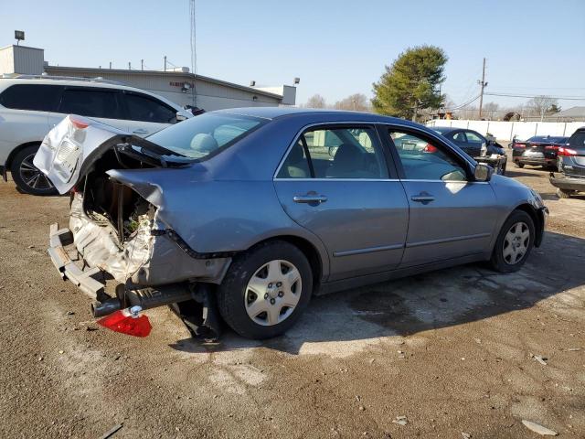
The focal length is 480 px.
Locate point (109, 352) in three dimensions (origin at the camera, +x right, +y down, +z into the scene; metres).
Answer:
(-1.21, 0.88, 3.14)

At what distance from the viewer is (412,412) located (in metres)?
2.72

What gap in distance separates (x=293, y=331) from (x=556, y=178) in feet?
31.0

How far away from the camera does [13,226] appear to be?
19.4ft

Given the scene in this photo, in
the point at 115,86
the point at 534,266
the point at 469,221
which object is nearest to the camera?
the point at 469,221

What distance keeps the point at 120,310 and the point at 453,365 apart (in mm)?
2230

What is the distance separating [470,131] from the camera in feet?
48.8

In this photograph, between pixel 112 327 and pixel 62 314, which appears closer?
pixel 112 327

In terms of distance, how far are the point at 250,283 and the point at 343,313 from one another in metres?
1.11

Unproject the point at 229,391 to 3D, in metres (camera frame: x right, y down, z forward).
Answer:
(-0.37, 1.01, 2.80)

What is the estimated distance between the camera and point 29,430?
2.35m

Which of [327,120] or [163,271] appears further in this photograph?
[327,120]

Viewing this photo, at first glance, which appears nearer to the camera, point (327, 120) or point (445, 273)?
point (327, 120)

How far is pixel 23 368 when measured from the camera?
2.88m

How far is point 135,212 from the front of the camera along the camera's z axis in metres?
3.27

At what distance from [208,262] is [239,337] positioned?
73cm

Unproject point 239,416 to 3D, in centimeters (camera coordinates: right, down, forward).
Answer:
(-29, 107, 258)

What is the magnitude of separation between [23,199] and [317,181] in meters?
5.99

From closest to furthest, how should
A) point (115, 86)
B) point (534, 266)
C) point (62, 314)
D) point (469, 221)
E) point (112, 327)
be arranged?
point (112, 327) < point (62, 314) < point (469, 221) < point (534, 266) < point (115, 86)

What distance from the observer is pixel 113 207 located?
11.6 ft

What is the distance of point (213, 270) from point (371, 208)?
1399mm

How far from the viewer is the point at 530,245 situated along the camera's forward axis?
5508mm

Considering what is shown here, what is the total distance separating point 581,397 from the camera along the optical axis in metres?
2.97
